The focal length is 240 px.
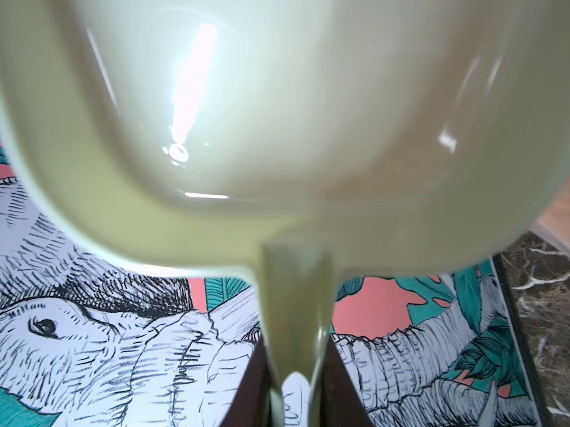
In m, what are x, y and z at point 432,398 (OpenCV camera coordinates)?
(0.243, 0.282, 0.394)

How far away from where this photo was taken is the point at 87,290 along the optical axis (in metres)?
0.370

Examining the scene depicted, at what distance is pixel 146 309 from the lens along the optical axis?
374 millimetres

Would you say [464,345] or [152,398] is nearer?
[152,398]

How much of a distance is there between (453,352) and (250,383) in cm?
50.0

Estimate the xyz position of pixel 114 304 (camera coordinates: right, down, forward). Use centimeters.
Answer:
(-24.7, 12.4, 37.0)

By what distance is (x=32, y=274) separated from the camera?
0.367 m

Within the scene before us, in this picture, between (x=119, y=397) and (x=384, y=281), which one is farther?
(x=384, y=281)

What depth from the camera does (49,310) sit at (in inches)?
14.03

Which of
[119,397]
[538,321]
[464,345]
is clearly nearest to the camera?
[119,397]

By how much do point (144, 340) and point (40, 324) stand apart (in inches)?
5.32

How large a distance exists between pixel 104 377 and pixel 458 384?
0.544 meters

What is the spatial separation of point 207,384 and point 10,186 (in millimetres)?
422

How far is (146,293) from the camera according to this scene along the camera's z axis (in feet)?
1.249

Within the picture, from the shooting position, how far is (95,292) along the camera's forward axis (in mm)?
371

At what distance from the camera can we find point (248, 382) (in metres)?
0.072

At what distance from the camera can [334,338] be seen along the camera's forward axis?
40.0cm

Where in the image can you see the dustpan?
[294, 128]
